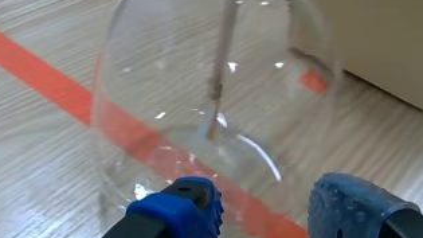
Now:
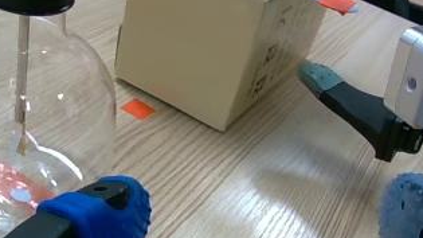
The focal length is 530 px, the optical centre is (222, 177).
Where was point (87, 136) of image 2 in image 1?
[307, 119]
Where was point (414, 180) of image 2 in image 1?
on the gripper
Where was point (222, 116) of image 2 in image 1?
out of view
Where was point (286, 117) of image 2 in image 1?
out of view
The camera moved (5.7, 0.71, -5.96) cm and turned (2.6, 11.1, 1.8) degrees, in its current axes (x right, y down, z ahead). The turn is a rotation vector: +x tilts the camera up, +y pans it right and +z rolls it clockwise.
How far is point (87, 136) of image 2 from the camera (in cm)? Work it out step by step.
In image 1: (307, 119)
Lens distortion: small
Corrected for the turn = (307, 119) rotated by (-2.6, -11.1, -1.8) degrees = (202, 143)
Shift in x = 202 - 87 = 115 px
Pixels from centre = 202 - 222 = -20 px
Depth = (focal length · move right - pixels from centre · move ahead) / shift = (530 · 5.7 - (-20) · (-5.96)) / 115 = (3021 - 119.2) / 115 = 2901.8 / 115 = 25.2 cm
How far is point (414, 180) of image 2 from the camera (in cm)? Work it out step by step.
In image 1: it moves with the camera, so can't triangulate
Depth ≈ 12.1 cm
